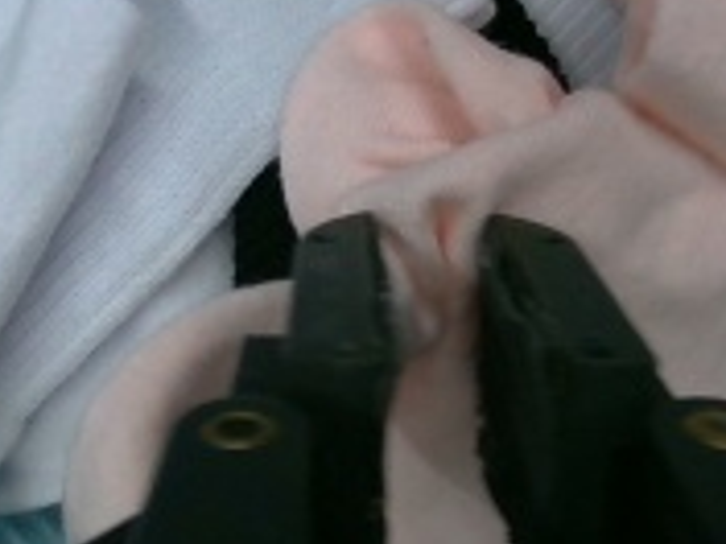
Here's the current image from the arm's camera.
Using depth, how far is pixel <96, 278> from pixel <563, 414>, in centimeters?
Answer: 8.2
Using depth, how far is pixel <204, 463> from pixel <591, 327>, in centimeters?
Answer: 3.5
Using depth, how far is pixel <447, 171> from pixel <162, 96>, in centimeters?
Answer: 5.6
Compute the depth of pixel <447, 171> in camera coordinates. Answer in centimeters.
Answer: 9.4
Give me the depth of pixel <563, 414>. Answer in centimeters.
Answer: 7.4
